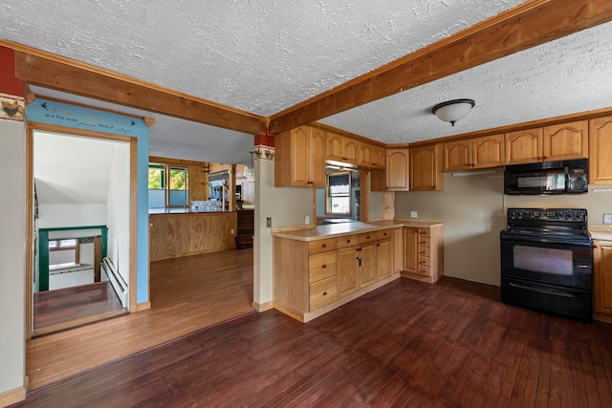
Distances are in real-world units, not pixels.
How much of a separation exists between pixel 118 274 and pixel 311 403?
345cm

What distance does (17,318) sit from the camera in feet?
5.52

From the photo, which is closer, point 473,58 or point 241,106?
point 473,58

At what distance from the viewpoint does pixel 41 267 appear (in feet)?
14.8

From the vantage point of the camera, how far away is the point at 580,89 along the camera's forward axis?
7.27 feet

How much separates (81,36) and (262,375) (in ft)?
8.18

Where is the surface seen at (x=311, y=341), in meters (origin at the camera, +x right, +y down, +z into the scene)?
(0.05, 1.27, 2.39)

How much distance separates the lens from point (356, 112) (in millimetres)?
2793

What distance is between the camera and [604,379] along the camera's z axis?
1.87m

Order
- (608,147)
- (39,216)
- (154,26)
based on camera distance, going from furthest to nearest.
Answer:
(39,216), (608,147), (154,26)

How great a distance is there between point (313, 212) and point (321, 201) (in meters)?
3.04

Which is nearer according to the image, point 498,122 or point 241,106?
point 241,106

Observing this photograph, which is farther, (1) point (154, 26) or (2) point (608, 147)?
(2) point (608, 147)

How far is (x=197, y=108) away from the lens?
246 centimetres

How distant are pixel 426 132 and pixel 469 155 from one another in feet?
2.48

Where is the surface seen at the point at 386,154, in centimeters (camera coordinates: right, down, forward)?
(137, -85, 443)

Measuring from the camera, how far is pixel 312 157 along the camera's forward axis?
3146 mm

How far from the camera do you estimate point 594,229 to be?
3.04 m

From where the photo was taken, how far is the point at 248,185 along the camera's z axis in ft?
31.4

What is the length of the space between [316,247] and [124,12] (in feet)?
7.64

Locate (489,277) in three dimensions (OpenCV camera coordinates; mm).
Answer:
(2770, 1114, 3938)

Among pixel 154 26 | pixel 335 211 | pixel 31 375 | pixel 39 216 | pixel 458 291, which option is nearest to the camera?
pixel 154 26

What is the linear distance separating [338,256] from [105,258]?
465cm
